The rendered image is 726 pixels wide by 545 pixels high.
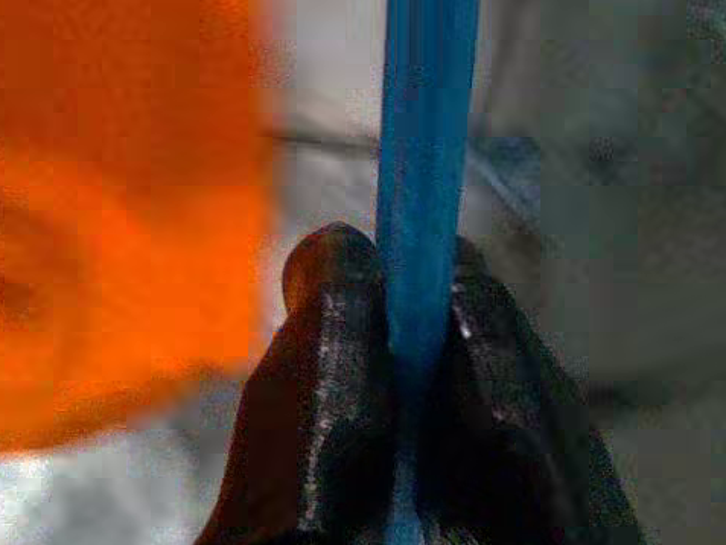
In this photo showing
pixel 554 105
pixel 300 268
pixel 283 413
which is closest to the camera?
pixel 283 413

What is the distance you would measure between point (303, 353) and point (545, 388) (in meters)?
0.025

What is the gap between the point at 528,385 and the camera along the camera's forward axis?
6.4cm

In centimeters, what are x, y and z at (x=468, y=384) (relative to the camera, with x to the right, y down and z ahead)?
(1.1, 1.2, 6.5)

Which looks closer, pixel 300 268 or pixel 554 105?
pixel 300 268

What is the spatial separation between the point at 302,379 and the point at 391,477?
1.5cm

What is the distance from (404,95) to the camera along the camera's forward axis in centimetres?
6.5

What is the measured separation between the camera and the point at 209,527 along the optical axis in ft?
0.192

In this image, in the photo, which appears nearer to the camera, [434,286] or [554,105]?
[434,286]

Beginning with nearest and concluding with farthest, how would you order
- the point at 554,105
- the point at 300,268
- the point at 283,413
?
the point at 283,413 → the point at 300,268 → the point at 554,105

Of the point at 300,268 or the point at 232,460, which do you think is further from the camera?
the point at 300,268

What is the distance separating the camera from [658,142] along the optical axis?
512 mm

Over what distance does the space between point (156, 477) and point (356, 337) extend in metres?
0.748

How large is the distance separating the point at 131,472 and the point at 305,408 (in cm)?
75.9

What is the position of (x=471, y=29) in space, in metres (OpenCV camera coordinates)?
(0.011, -0.025, 0.063)

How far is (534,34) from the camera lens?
840 mm

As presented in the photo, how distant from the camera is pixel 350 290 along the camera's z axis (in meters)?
0.073

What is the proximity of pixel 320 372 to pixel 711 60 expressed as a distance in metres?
0.492

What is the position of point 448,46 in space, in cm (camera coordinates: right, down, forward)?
(0.9, -2.3, 6.2)

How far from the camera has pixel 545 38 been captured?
0.835m

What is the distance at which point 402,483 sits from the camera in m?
0.076

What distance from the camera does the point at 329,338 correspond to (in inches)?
2.59

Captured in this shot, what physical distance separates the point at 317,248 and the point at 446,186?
2.6 centimetres
